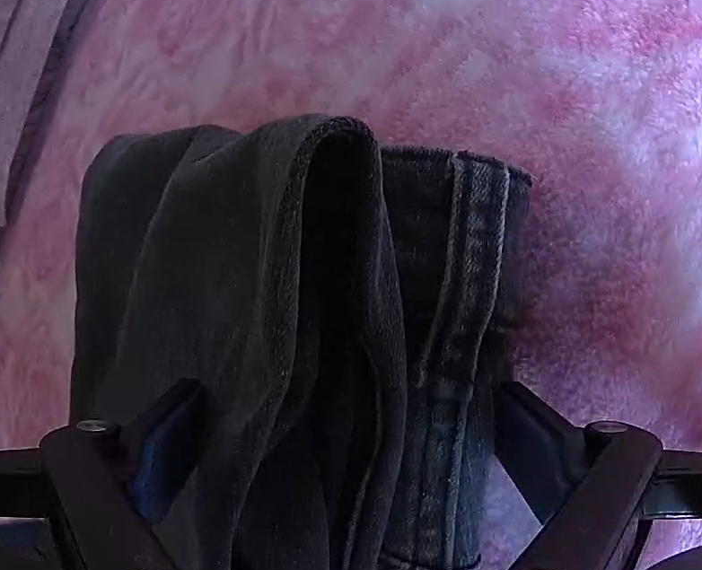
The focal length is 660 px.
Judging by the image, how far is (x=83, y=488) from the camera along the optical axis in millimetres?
78

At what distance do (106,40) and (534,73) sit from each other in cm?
40.7

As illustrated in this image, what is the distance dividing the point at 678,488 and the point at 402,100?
6.63 inches

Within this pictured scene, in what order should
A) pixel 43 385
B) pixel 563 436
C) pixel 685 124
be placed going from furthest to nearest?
pixel 43 385 > pixel 685 124 > pixel 563 436

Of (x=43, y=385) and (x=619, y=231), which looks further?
(x=43, y=385)

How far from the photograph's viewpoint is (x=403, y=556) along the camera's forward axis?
0.437 feet

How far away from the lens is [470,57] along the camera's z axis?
0.200m

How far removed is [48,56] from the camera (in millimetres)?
513

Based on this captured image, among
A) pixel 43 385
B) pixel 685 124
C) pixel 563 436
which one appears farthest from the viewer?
pixel 43 385

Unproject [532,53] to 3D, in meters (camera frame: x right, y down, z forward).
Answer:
(0.054, -0.067, 0.181)

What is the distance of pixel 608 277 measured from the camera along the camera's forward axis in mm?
151

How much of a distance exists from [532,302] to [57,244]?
432 millimetres

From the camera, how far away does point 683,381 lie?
13.3cm

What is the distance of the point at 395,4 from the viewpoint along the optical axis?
23.3 centimetres

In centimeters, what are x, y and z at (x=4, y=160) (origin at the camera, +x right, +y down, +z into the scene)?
(-29.9, -10.5, 51.6)

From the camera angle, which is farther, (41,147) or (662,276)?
(41,147)

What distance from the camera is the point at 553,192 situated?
16.8 cm

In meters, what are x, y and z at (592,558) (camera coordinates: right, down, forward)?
(0.026, 0.030, 0.065)

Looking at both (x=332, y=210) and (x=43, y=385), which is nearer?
(x=332, y=210)

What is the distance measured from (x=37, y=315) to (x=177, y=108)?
0.805 ft

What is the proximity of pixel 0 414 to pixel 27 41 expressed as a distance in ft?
1.091

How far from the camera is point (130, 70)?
434 millimetres

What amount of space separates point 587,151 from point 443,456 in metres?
0.084
